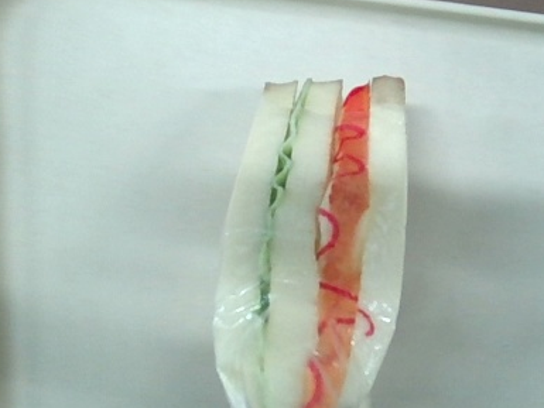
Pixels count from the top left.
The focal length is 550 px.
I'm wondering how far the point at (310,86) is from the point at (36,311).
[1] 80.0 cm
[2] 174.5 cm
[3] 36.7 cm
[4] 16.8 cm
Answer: [4] 16.8 cm
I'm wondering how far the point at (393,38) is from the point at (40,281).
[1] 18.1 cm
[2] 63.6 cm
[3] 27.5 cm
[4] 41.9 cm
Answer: [1] 18.1 cm
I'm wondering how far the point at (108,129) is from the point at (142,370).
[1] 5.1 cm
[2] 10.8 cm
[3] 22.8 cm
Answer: [2] 10.8 cm
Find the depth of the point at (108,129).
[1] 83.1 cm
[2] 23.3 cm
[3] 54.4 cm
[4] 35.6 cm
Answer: [2] 23.3 cm
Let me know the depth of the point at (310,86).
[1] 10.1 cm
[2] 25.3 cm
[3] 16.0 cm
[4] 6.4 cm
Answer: [3] 16.0 cm
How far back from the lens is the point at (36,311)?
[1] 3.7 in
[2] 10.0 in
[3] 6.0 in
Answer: [2] 10.0 in
